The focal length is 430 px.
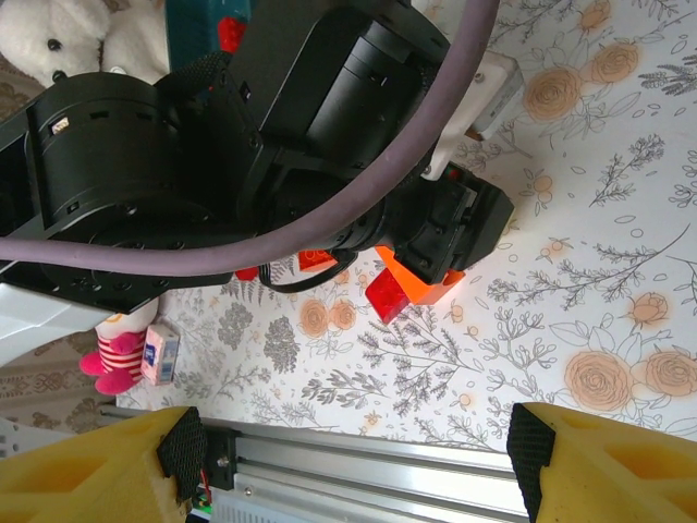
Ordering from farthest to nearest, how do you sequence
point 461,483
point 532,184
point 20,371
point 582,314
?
1. point 20,371
2. point 461,483
3. point 532,184
4. point 582,314

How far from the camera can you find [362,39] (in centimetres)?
13.6

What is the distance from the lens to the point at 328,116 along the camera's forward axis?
15.3cm

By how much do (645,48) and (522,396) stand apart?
0.805 ft

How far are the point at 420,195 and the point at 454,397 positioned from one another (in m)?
0.18

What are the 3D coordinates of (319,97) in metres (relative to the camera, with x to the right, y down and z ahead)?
(-0.011, -0.057, 0.148)

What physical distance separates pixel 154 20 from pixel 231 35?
0.19 meters

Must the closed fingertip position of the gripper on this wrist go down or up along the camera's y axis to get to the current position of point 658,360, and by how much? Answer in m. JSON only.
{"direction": "down", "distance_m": 0.025}

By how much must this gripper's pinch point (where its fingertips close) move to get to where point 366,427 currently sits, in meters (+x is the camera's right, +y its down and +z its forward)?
(0.012, 0.118, 0.299)

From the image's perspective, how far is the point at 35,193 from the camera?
5.46 inches

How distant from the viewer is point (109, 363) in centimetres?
62.8

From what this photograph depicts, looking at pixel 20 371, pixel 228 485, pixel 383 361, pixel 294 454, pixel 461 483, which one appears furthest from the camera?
pixel 20 371

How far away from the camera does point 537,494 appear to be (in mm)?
82

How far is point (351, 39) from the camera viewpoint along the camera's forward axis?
5.31 inches

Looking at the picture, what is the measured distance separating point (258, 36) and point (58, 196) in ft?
0.28

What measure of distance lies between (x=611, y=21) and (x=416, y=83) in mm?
226

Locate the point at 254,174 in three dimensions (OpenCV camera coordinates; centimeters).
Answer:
(-3.5, -3.1, 15.4)

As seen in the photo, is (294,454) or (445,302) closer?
(445,302)

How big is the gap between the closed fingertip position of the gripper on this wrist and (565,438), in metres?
0.04

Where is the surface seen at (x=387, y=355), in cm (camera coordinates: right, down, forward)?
(3.2, 8.5, 38.3)

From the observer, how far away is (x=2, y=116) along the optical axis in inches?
28.99

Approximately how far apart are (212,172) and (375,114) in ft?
0.23

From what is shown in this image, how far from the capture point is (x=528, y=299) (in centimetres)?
30.7

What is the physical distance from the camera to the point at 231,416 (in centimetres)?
52.5

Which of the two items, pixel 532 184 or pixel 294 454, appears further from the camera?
pixel 294 454

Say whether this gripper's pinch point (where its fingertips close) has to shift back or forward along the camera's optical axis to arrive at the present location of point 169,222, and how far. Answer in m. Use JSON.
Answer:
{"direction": "forward", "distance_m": 0.049}

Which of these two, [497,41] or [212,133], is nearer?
[212,133]
